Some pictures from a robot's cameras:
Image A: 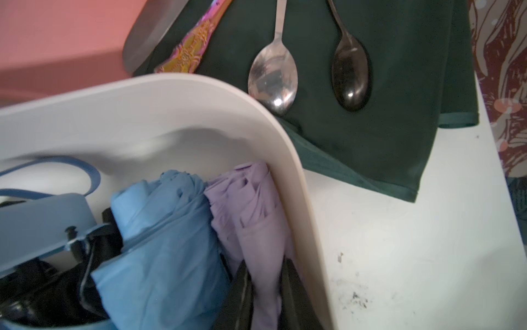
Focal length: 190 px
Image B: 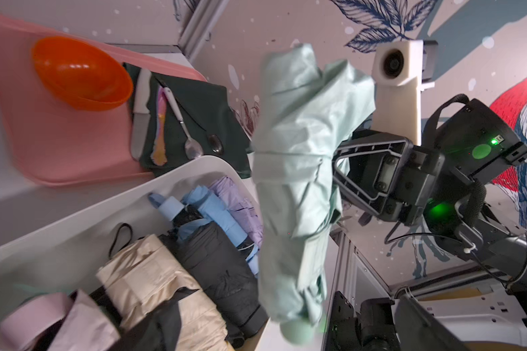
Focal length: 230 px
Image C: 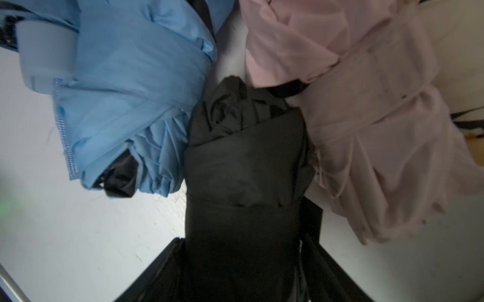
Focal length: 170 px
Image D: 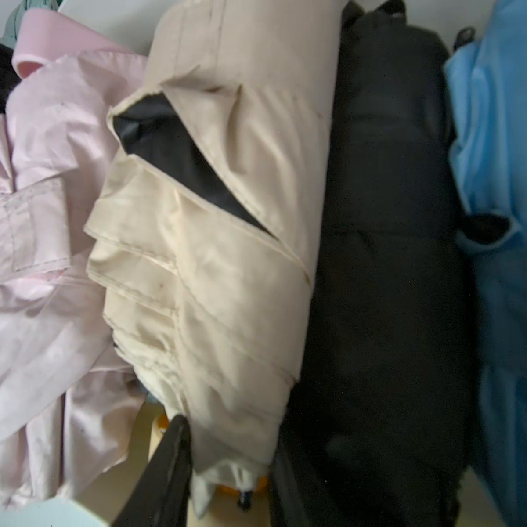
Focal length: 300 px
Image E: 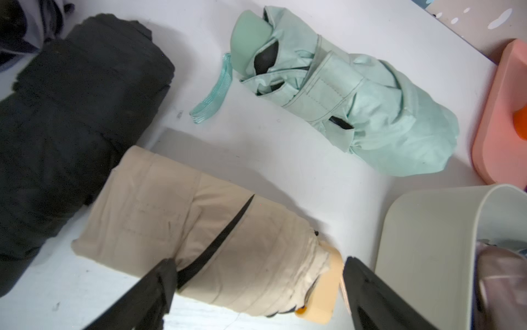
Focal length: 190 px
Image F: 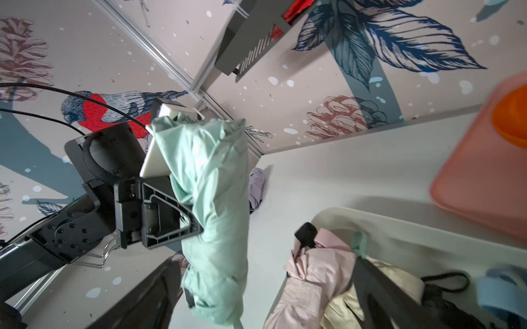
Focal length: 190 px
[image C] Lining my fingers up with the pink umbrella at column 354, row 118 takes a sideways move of 5.0 cm right.
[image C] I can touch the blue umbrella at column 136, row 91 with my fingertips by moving 4.7 cm left, 7.6 cm up and 1.3 cm forward.
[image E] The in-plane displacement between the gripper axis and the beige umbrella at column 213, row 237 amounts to 2.7 cm left and 0.2 cm up.
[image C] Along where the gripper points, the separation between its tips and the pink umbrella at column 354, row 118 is 1.3 cm.
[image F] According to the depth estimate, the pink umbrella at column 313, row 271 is 25.8 cm from the camera.
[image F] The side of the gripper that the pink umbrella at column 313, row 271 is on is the right.
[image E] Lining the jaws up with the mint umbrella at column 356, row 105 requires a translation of 6.8 cm right and 6.2 cm up.
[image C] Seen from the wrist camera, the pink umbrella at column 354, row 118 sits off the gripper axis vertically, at 6.5 cm up.
